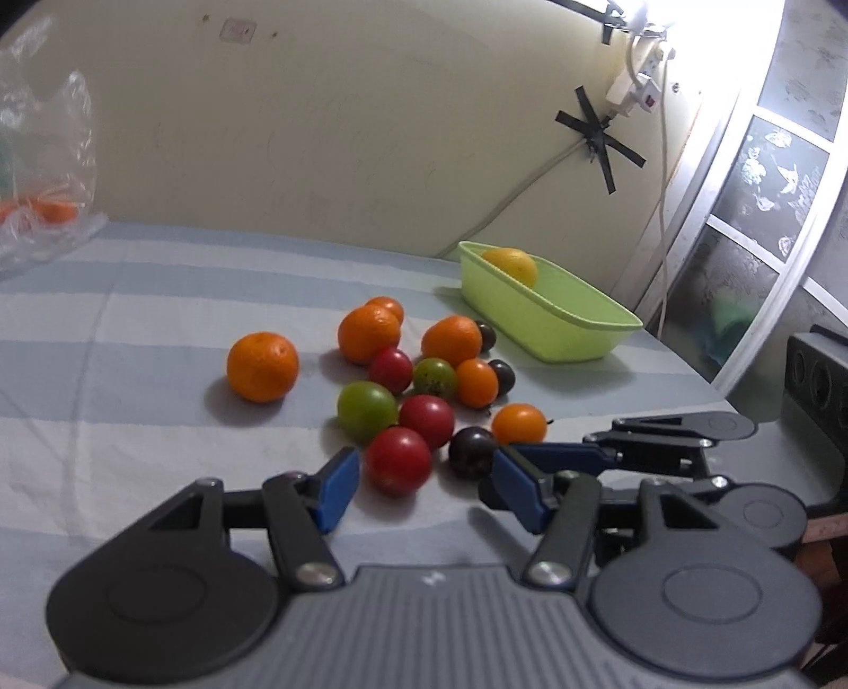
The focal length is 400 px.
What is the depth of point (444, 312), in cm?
36.0
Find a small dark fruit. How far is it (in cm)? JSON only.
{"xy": [502, 369], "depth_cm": 26.4}
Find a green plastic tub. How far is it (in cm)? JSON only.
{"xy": [563, 321], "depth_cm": 31.1}
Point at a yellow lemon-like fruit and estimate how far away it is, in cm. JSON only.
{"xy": [513, 262], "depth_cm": 38.6}
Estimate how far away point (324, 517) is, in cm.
9.8
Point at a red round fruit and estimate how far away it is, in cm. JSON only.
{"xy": [428, 415], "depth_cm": 19.2}
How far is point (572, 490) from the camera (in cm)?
9.5
